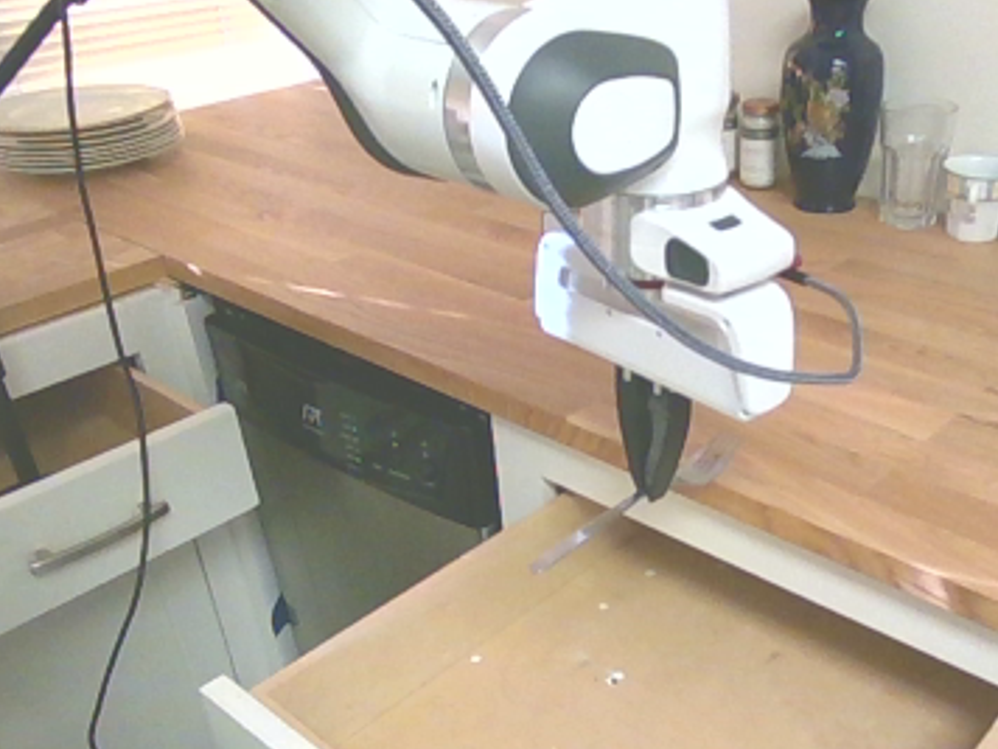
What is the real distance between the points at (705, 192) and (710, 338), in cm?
8.2
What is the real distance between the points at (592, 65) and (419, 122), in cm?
9.8
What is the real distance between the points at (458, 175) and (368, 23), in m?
0.091
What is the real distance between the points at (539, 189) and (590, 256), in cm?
11.7
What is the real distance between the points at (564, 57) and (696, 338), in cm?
18.7
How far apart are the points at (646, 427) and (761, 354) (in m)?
0.125
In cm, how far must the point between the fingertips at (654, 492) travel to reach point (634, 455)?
3.4
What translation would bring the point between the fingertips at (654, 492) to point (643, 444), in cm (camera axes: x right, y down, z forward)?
-0.8, -3.2, -2.6
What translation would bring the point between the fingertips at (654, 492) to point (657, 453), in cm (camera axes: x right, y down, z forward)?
0.1, -2.6, -3.8
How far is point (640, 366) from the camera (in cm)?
68.4
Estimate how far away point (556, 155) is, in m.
0.516
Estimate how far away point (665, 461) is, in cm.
72.6
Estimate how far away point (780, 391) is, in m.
0.637
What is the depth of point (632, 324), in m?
0.676
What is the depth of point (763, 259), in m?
0.604
